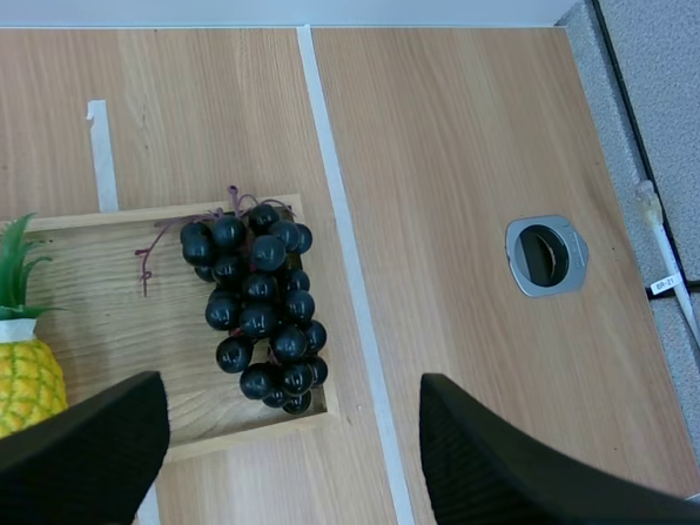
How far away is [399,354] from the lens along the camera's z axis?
34.5 cm

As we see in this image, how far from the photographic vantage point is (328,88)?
1.228 ft

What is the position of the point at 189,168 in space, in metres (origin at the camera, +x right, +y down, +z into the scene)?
(-0.118, -0.069, 0.333)

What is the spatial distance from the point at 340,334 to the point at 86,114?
0.793 feet

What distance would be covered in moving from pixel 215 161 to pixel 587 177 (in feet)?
1.094

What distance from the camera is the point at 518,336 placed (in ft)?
1.225

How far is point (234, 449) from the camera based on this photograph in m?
0.301

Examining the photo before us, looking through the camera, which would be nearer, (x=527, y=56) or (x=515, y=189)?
(x=515, y=189)

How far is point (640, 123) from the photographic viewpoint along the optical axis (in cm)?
39.6

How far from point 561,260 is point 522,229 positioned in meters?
0.046

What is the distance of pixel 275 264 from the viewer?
0.268m

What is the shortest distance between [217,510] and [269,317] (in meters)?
0.141

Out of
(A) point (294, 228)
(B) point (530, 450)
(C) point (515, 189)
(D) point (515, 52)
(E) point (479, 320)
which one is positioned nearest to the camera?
(B) point (530, 450)

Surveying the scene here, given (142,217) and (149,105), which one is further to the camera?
(149,105)

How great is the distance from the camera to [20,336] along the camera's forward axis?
240 mm

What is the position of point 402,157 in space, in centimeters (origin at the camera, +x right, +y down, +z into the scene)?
(4.3, -8.7, 37.9)

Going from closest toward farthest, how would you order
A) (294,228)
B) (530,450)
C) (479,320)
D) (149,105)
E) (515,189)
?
(530,450) → (294,228) → (149,105) → (479,320) → (515,189)

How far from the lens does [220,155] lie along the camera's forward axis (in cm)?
34.1

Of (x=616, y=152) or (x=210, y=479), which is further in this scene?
(x=616, y=152)

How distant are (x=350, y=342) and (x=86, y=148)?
0.767 feet

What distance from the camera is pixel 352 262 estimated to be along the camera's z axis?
35.0 cm

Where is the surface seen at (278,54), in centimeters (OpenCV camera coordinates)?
(-5.8, -16.9, 37.0)

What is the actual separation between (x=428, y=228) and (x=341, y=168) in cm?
8.5
